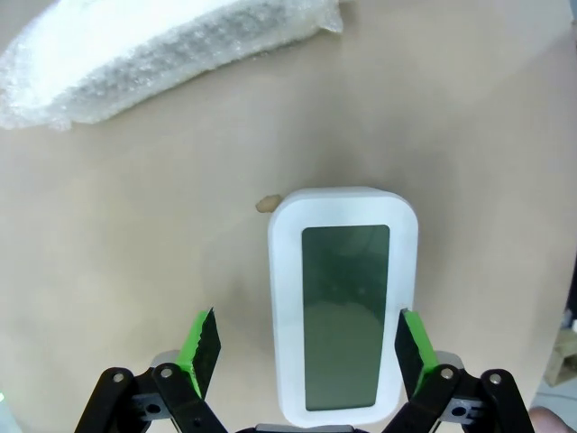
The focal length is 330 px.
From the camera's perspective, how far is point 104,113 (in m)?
0.160

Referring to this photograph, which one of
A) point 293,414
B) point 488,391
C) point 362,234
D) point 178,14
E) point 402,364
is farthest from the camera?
point 293,414

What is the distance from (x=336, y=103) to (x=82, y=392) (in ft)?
1.037

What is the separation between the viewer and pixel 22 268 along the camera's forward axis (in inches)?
8.11

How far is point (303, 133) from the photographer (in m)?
0.180

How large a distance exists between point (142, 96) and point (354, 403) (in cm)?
21.2

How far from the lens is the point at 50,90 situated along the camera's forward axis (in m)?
0.106

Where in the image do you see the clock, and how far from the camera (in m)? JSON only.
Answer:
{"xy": [343, 298], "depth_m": 0.150}

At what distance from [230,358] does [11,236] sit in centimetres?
20.7

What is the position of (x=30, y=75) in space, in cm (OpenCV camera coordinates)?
(-11.5, -6.6, 10.1)

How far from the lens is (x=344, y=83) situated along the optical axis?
173 mm

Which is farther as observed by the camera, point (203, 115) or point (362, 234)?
point (203, 115)

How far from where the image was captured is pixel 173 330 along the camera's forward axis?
209 millimetres

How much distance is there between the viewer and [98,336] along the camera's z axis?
21.4 cm

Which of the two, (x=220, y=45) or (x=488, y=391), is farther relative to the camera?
(x=220, y=45)

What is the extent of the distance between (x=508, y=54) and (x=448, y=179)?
10.2cm

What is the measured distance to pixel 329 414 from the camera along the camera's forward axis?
16.6cm

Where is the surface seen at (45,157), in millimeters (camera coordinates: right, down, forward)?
(-176, -48, 187)
